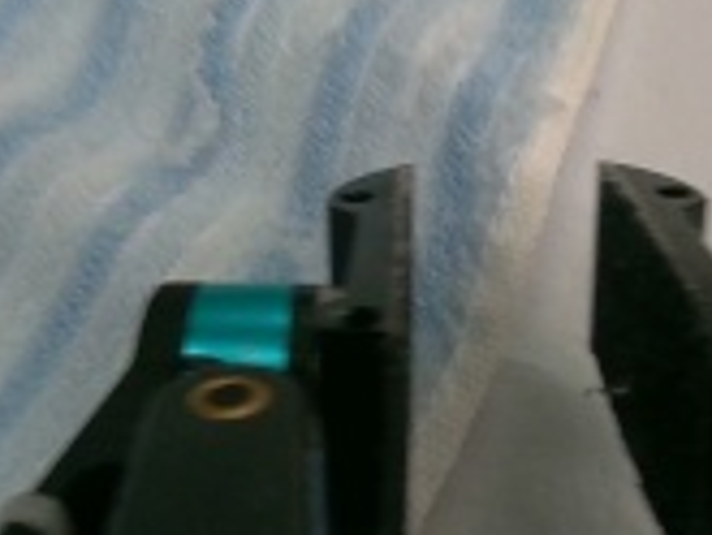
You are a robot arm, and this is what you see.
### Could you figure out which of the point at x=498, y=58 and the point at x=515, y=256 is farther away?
the point at x=498, y=58

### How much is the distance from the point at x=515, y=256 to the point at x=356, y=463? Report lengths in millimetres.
39 mm

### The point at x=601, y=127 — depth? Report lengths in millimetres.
130 mm

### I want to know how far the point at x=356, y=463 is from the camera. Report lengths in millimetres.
75 mm

